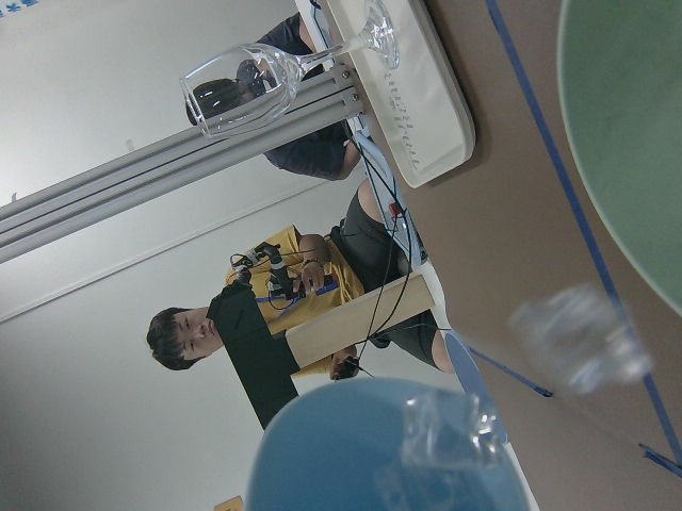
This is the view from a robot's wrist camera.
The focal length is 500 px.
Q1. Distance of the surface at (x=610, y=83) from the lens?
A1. Roughly 16 cm from the viewpoint.

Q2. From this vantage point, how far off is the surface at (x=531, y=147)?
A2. 31 cm or so.

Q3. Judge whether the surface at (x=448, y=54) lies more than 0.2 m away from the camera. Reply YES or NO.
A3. YES

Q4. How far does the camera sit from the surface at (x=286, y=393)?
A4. Roughly 128 cm.

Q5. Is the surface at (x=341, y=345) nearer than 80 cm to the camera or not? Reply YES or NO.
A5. NO

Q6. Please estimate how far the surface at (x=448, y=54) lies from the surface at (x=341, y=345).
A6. It's about 100 cm.

